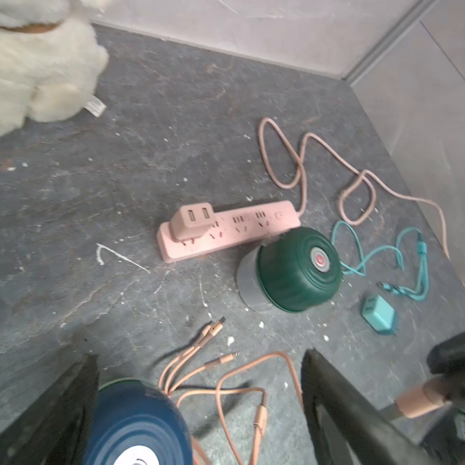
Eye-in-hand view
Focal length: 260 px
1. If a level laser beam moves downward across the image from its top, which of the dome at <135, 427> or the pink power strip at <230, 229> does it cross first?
the pink power strip
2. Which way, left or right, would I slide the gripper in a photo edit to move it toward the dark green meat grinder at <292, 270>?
right
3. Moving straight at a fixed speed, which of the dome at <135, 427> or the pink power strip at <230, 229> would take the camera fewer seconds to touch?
the dome
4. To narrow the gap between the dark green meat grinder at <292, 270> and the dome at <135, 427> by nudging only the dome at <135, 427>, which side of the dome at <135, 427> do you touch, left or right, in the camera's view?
left
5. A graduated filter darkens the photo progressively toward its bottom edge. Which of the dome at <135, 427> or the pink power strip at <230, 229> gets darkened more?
the dome
